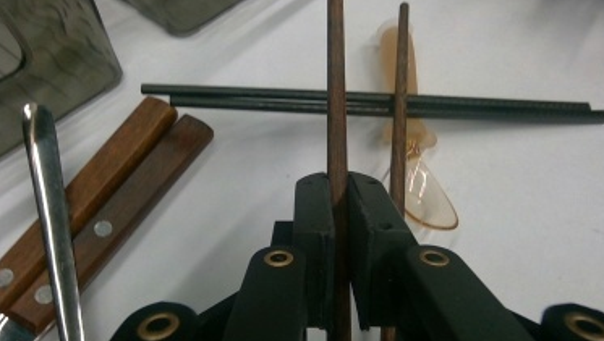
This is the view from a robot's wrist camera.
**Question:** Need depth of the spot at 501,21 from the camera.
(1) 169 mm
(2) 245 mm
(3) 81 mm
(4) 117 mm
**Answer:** (2) 245 mm

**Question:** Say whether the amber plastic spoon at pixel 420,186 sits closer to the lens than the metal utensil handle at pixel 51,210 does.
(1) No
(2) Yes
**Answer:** (1) No

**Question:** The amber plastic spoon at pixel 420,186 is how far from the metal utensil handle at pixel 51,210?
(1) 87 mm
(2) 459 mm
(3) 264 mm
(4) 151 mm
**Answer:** (4) 151 mm

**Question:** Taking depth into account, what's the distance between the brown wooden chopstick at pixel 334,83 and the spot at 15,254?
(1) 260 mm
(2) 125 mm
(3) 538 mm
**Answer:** (2) 125 mm

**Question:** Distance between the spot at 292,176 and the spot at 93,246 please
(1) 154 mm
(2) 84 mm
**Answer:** (2) 84 mm

